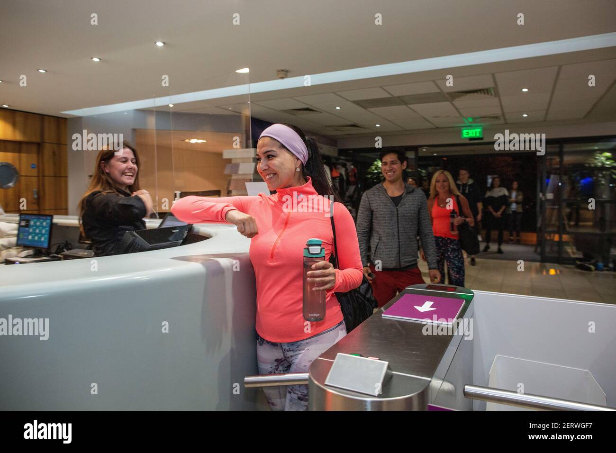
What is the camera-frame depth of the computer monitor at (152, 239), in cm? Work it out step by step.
Edges: (116, 245), (187, 236)
True span across the line of sight: about 27.6 cm
Apparent span = sqrt((187 - 116)^2 + (245 - 236)^2) = 72 px
Focal length: about 410 px
Distance from the camera = focal length * true span / apparent span = 410 * 27.6 / 72 = 157.2 cm
